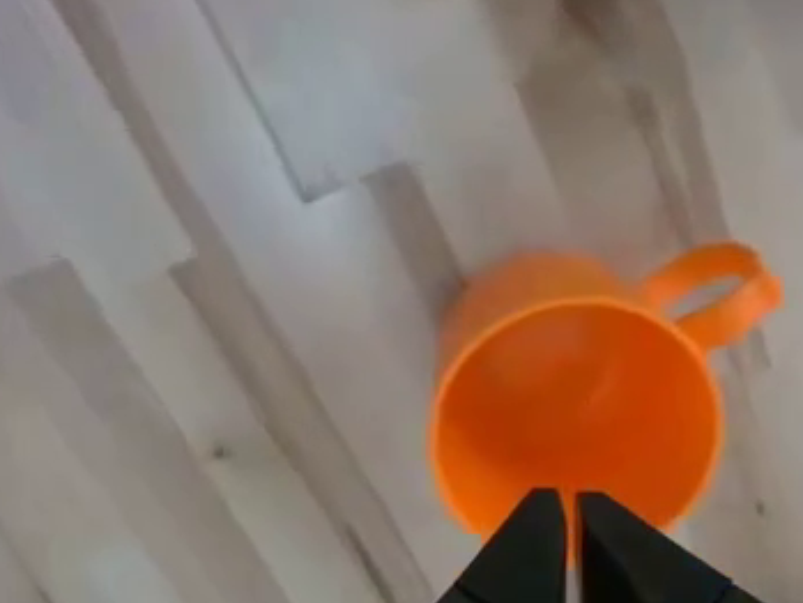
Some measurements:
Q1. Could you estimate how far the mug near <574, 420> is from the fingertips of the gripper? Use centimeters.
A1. 19.5cm.

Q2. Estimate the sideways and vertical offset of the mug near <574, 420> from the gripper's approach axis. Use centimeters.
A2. Right 1.3cm, down 6.1cm.

